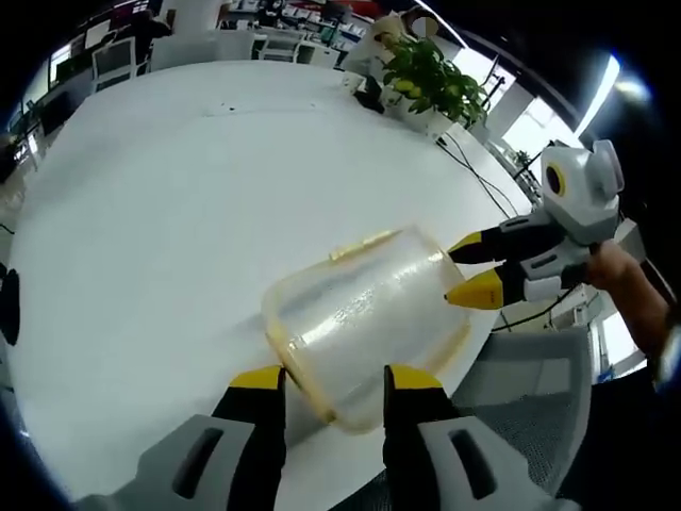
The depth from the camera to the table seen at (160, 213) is 0.186m.
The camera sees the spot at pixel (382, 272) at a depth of 0.159m.
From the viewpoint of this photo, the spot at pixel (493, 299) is 0.135m away.
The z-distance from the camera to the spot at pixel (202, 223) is 0.203m.
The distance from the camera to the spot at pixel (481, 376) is 0.249m.
